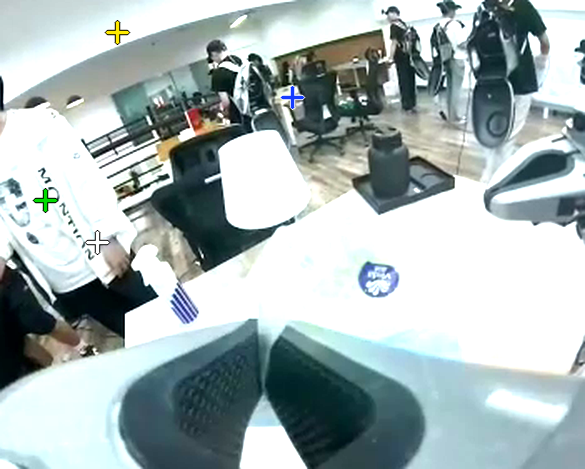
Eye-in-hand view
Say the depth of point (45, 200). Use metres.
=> Along the camera's viewing axis, point (45, 200) is 0.66 meters out.
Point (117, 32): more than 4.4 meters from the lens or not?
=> No.
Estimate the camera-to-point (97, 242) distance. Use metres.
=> Along the camera's viewing axis, point (97, 242) is 0.80 meters out.
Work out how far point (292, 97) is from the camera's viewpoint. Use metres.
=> The camera is separated from point (292, 97) by 3.15 meters.
